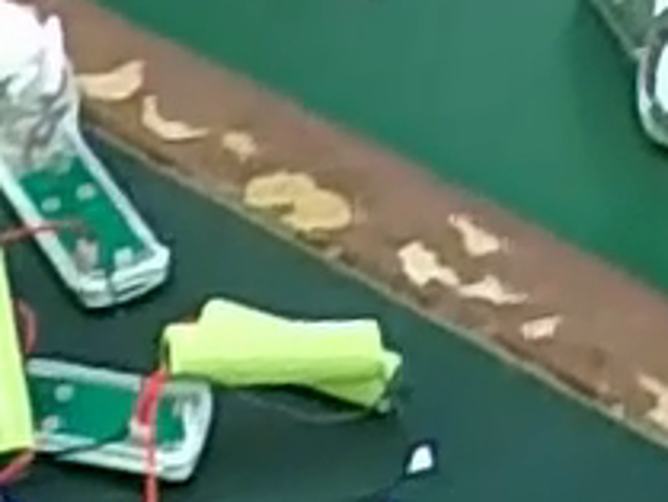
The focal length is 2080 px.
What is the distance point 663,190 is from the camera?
686 millimetres

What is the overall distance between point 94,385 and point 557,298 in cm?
12.1

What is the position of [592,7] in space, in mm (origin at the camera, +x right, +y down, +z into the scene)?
(78, -73, 638)

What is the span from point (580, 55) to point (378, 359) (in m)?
0.198

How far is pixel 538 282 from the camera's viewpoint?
0.540 m

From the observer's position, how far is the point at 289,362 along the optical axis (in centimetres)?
48.8

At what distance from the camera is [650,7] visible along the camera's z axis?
1.972 ft

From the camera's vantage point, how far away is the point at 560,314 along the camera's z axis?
52.8 cm

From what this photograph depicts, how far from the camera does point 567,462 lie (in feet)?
1.641

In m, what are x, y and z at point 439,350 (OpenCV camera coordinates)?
(0.026, 0.025, 0.522)

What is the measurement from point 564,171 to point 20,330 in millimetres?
261

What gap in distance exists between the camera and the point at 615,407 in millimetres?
512

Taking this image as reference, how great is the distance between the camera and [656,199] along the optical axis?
0.690 meters

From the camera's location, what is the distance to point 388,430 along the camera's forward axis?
19.54 inches

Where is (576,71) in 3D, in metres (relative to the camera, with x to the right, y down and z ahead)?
(0.077, -0.056, 0.665)
